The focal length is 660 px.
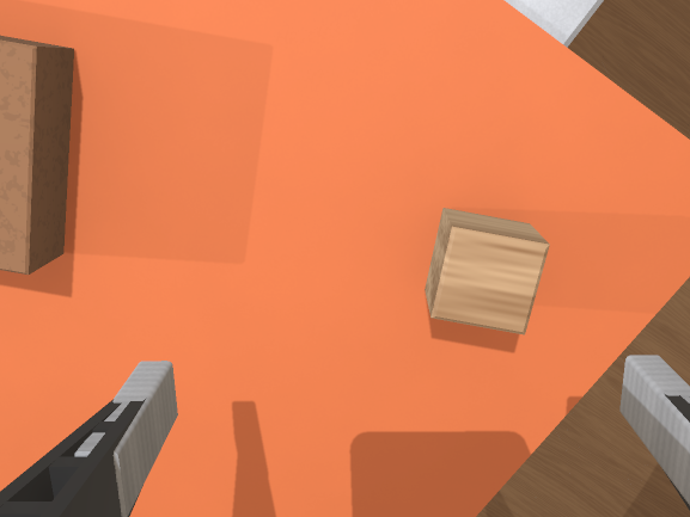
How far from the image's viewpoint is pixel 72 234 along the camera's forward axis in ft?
0.732

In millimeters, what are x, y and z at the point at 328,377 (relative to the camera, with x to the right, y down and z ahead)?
(-6, 42, 234)

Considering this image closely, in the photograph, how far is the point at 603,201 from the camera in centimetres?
21.2

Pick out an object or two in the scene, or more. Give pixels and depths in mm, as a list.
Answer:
- block [484,271]: 191 mm

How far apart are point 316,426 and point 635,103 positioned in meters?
0.151

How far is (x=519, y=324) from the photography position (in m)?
0.195

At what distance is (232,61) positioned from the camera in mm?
205

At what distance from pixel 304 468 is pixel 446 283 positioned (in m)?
0.098

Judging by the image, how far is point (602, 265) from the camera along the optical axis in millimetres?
218

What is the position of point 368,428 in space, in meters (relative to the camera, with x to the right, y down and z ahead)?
(0.009, 0.061, 0.239)

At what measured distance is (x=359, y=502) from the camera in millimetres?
247

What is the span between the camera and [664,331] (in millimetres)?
1106

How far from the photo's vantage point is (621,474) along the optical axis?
118.5cm
